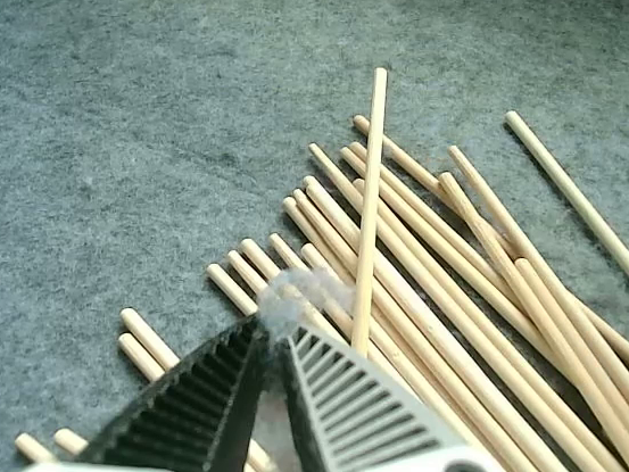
From where the camera stands, is the chopsticks at x=438, y=275 or the surface at x=528, y=33 closer?
The chopsticks at x=438, y=275 is closest.
I'd like to know which is nearer the camera: the surface at x=165, y=432 or the surface at x=48, y=448.
Pretty sure it's the surface at x=165, y=432.
How far back from the lens is the surface at x=402, y=314? No need to be exact.
Estimated at 182 mm.
How much distance lies between the chopsticks at x=438, y=275 and the surface at x=48, y=448, point to point? No need to be exact.
145 mm
